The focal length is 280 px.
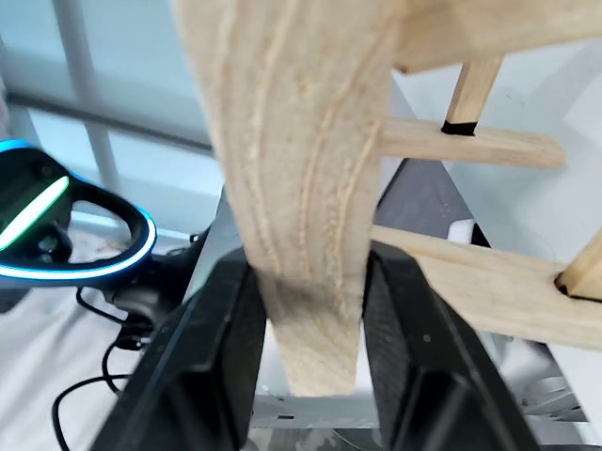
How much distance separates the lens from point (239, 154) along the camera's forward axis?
0.059 metres

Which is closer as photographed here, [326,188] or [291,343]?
[326,188]

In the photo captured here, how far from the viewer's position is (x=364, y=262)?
70mm

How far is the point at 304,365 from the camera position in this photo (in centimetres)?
10.0

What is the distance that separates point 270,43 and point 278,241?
0.128 ft

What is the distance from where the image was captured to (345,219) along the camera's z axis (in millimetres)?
64

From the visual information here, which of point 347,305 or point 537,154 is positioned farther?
point 537,154

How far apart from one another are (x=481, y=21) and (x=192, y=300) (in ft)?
0.346

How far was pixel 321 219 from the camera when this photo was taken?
0.064 m

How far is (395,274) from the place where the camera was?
65 mm

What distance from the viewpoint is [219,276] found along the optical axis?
6.7 cm

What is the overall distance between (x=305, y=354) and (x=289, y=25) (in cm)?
8.9

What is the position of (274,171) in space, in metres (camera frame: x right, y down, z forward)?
(-0.007, -0.014, 0.060)

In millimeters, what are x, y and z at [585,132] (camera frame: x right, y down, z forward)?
(262, -100, 262)

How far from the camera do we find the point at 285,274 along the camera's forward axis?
0.236 feet

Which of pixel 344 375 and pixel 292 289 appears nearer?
pixel 292 289
